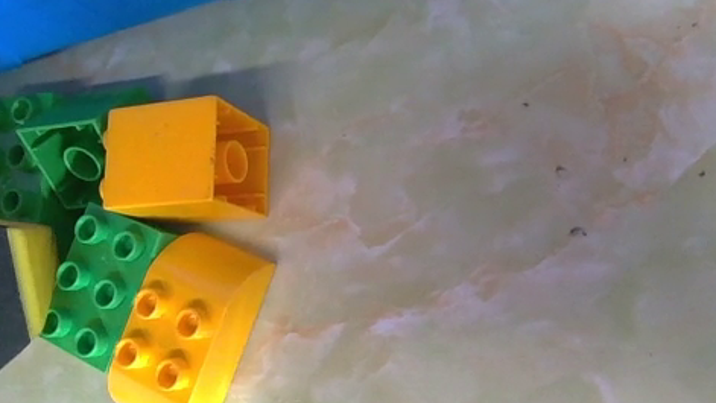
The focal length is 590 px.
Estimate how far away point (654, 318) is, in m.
0.16
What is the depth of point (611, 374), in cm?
16.3
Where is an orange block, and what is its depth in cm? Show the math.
Pixel: (184, 158)
Edges: (106, 155), (267, 160)
Apparent span = sqrt((267 - 106)^2 + (160 - 155)^2) = 161 px
True span: about 4.8 cm
Distance = focal length * true span / apparent span = 590 * 4.8 / 161 = 17.6 cm
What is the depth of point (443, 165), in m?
0.18
